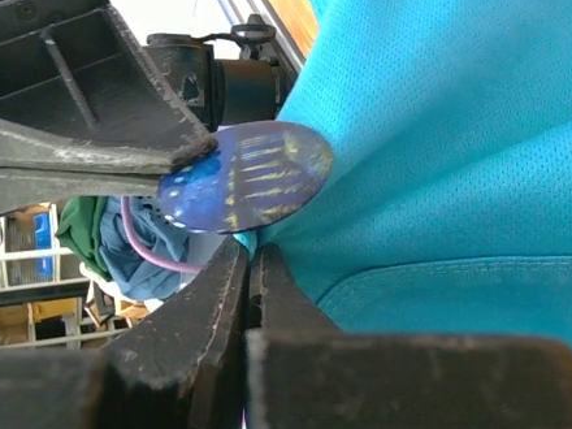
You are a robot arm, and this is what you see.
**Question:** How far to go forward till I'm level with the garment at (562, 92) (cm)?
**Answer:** 5.0

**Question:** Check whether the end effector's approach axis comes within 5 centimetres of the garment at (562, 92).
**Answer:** no

